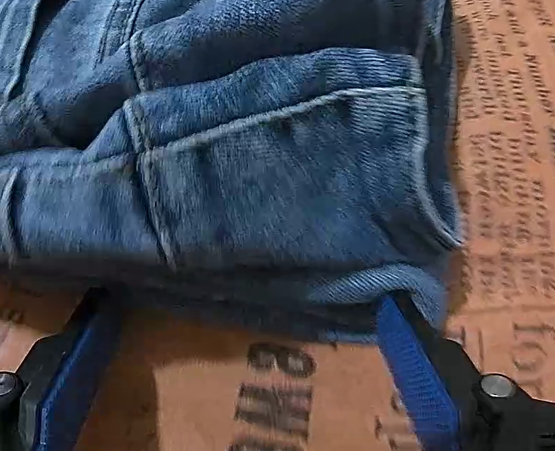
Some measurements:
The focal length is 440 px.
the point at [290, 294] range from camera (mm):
118
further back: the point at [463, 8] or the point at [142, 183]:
point at [463, 8]
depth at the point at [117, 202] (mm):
102
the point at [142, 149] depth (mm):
102
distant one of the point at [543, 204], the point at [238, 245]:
point at [543, 204]
